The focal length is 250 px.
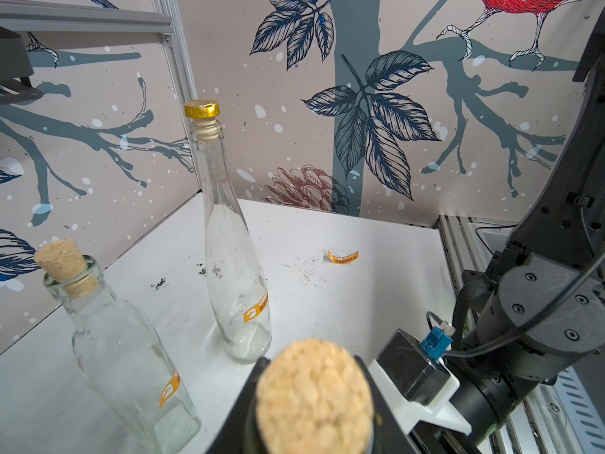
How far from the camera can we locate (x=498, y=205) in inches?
25.27

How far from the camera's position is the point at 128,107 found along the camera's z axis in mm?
588

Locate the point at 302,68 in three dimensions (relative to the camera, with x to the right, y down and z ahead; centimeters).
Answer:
(0.0, -34.1, 57.8)

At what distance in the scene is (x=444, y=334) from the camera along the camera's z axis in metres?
0.173

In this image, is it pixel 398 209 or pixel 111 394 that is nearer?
pixel 111 394

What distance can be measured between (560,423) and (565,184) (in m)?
0.314

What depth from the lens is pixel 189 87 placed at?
0.701 meters

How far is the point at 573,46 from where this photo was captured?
1.452 ft

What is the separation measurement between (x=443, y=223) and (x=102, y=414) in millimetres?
747

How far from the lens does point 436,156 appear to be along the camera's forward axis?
1.997ft

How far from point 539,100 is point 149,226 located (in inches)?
36.95

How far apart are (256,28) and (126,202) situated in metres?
0.484

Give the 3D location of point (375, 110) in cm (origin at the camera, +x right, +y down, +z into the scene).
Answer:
(17.0, -25.4, 58.3)

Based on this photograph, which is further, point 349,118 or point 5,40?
point 349,118

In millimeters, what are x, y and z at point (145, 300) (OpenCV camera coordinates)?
(-295, 129, 491)

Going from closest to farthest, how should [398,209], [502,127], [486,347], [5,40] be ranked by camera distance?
1. [486,347]
2. [5,40]
3. [502,127]
4. [398,209]

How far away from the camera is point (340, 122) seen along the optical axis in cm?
62.2

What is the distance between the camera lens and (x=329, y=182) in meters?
0.734

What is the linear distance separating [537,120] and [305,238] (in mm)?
551

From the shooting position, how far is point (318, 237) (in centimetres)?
63.3

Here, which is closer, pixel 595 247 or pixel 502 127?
pixel 595 247

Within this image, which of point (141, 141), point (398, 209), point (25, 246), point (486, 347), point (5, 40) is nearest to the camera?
point (486, 347)

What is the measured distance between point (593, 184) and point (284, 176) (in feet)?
2.127
